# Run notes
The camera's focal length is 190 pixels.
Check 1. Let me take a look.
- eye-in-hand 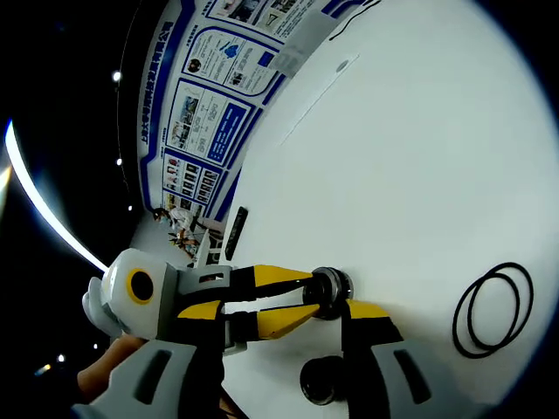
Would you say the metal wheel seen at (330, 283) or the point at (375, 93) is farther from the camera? the point at (375, 93)
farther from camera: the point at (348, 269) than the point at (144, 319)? yes
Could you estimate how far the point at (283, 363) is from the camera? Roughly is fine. about 16 cm
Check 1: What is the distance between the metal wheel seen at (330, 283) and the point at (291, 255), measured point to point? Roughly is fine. about 10 cm
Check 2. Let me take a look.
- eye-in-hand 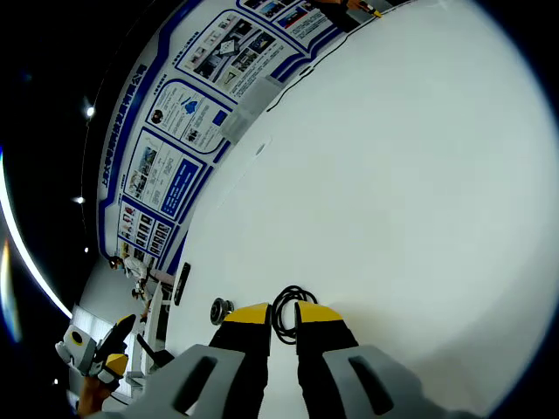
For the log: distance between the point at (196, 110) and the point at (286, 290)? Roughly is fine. about 221 cm
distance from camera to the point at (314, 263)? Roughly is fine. about 16 cm
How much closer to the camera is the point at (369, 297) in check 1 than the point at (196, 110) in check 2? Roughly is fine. 157 cm
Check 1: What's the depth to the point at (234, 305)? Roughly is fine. about 36 cm
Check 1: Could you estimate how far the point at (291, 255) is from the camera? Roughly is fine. about 23 cm
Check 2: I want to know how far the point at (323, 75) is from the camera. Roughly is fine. about 42 cm
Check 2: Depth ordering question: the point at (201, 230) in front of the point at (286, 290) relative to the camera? no
